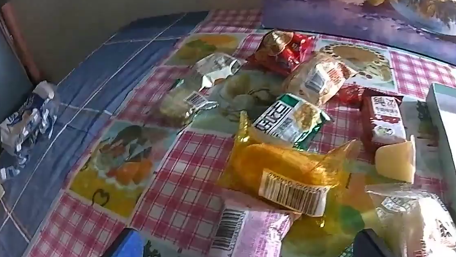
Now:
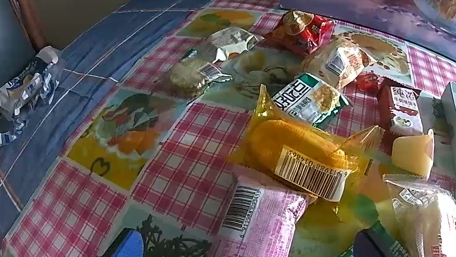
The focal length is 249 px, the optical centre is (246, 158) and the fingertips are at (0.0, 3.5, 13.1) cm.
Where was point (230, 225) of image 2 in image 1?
[218, 245]
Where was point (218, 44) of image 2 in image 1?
[203, 71]
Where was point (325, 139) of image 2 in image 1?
[303, 158]
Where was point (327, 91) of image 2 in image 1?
[307, 110]
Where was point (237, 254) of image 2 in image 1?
out of view
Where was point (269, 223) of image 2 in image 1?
[254, 241]
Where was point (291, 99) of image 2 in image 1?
[273, 121]
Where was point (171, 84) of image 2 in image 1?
[161, 115]
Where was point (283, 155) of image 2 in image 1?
[264, 178]
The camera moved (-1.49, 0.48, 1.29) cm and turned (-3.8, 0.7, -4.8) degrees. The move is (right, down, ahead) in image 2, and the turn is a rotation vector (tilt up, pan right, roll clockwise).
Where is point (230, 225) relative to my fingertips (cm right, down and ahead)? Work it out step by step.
Same point in image 1: (218, 245)
Lens distortion: small
Corrected for the turn = (218, 245) rotated by (3.8, -0.7, 4.8) degrees = (209, 224)
Disparity in x = 209 - 230 = -21 px
Pixels from centre = 209 - 246 = -37 px
Depth = (focal length * move right - pixels from centre * move ahead) / disparity = (249 * (-1.49) - (-37) * 1.29) / (-21) = (-371.01 - (-47.73)) / (-21) = -323.28 / (-21) = 15.4 cm
Right of the camera = (x - centre x) * depth / focal length = (230 - 246) * 15.4 / 249 = -1.0 cm
Down from the camera = (y - centre y) * depth / focal length = (225 - 158) * 15.4 / 249 = 4.1 cm
Offset = (right, down, depth) - fingertips = (-1.0, 4.1, 15.4) - (0.0, 3.5, 13.1) = (-1.0, 0.6, 2.3) cm
Is that point where the fingertips would close? no
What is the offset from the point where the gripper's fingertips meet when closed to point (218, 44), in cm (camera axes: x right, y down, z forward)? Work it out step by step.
Same point in image 1: (203, 71)
Lens distortion: large, but it has little effect on this depth
Corrected for the turn = (203, 71) rotated by (3.8, -0.7, 4.8) degrees = (207, 48)
Disparity in x = 207 - 218 = -11 px
Pixels from centre = 207 - 246 = -39 px
Depth = (focal length * move right - pixels from centre * move ahead) / disparity = (249 * (-1.49) - (-39) * 1.29) / (-11) = (-371.01 - (-50.31)) / (-11) = -320.7 / (-11) = 29.2 cm
Right of the camera ≈ -3.6 cm
Down from the camera ≈ -14.6 cm
Offset = (right, down, depth) - fingertips = (-3.6, -14.6, 29.2) - (0.0, 3.5, 13.1) = (-3.6, -18.1, 16.1) cm
Is that point where the fingertips would close? no
